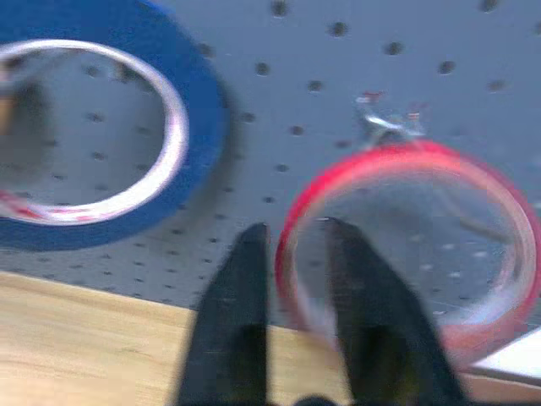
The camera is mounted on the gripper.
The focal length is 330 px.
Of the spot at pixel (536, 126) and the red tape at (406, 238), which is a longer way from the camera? The red tape at (406, 238).
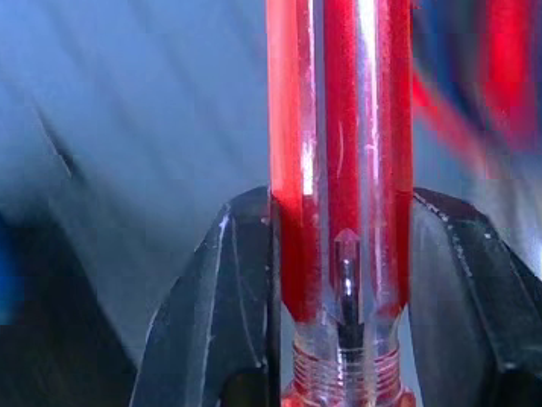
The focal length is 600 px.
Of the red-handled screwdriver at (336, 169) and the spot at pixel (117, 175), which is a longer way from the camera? The spot at pixel (117, 175).
